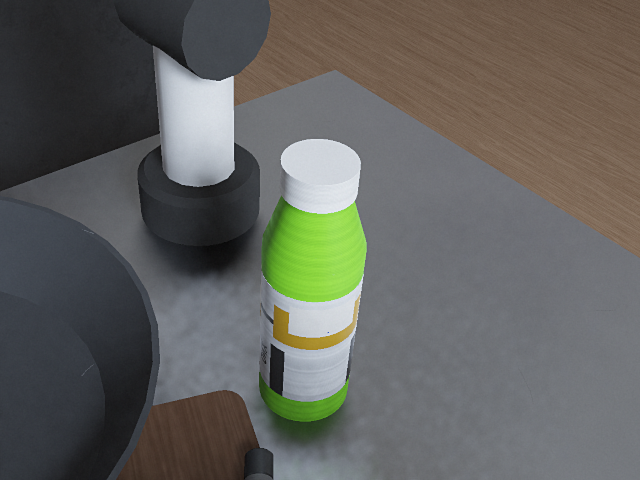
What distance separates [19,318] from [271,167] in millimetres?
191

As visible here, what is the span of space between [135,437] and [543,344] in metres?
0.219

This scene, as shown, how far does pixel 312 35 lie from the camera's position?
232.4 cm

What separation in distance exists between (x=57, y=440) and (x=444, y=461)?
170 millimetres

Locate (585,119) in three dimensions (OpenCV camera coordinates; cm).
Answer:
(70.1, -31.8, 205.5)

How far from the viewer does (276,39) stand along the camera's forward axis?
2289 millimetres

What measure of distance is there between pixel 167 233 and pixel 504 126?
5.527 ft

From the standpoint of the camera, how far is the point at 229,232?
0.443 metres

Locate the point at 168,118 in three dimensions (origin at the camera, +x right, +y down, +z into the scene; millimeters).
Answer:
(-80, -64, 409)

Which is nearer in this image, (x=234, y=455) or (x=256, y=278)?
(x=234, y=455)

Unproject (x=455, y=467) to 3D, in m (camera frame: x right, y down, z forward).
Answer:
(0.060, 0.101, 0.347)

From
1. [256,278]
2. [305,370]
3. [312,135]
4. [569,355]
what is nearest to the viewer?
[305,370]

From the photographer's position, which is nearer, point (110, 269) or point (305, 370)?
point (305, 370)

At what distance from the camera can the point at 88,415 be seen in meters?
0.348

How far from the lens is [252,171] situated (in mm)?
447

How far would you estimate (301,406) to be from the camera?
1.158 feet

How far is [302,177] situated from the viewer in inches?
11.11

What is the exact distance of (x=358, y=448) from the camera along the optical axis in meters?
0.351

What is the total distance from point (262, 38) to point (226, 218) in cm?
10.3

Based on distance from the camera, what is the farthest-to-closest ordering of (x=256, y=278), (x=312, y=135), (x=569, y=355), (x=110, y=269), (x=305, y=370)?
(x=312, y=135)
(x=256, y=278)
(x=569, y=355)
(x=110, y=269)
(x=305, y=370)

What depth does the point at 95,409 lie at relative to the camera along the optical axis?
35.1 centimetres

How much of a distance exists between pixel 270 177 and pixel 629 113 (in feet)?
6.020
